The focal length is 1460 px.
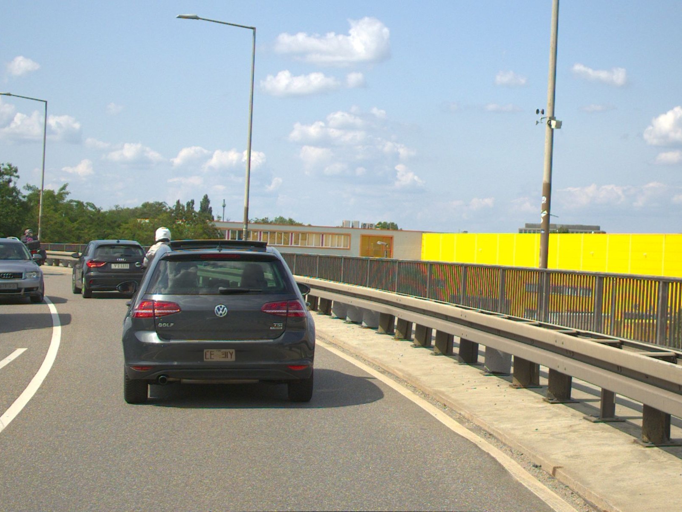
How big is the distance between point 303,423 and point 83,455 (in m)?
2.32

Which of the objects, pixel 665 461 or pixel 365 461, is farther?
pixel 365 461

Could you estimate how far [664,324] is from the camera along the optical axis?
59.7 feet

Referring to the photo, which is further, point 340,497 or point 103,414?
point 103,414

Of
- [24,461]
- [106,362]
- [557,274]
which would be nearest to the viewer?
[24,461]

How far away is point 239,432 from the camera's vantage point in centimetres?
1128

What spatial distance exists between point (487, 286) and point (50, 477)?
60.3 feet

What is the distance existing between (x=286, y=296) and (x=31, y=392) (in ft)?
10.8

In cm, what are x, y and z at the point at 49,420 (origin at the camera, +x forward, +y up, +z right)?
(1195, -134, -238)

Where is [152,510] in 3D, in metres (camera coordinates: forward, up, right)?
(8.15, -1.41, -1.05)

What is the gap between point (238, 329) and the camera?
40.0 feet

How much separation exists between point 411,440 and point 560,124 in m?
14.0

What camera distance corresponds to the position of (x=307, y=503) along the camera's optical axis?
8.32 m

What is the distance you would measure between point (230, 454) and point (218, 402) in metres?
3.11

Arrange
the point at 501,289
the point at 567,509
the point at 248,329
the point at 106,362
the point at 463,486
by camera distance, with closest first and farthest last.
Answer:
the point at 567,509, the point at 463,486, the point at 248,329, the point at 106,362, the point at 501,289

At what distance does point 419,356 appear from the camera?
1764 cm

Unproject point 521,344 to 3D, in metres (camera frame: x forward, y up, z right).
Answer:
(12.92, -0.78, 1.60)

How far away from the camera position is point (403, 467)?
381 inches

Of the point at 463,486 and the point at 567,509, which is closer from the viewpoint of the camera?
the point at 567,509

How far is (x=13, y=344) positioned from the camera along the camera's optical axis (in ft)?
65.3

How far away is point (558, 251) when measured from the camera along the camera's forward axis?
78.7 ft

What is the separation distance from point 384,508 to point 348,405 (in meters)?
4.98

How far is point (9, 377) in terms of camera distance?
615 inches
